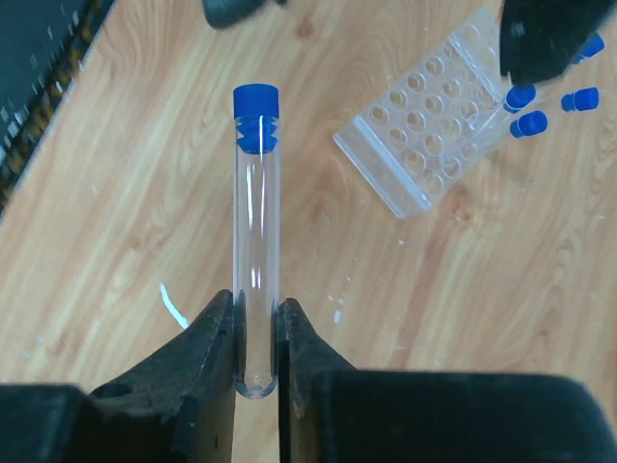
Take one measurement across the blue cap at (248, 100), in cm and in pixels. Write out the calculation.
Physical span ≈ 1.2 cm
Edge pixels: (233, 101), (278, 100)
Span in the image = √((278 - 233)² + (101 - 100)²) = 45 px
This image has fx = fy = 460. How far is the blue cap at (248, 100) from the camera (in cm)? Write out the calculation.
Distance = focal length · physical span / span in the image = 460 · 1.2 / 45 = 12.3 cm
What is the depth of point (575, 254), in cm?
36.4
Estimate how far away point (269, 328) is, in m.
0.124
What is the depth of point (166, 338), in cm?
28.1
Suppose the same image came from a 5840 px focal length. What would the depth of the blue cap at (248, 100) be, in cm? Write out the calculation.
Distance = focal length · physical span / span in the image = 5840 · 1.2 / 45 = 155.7 cm
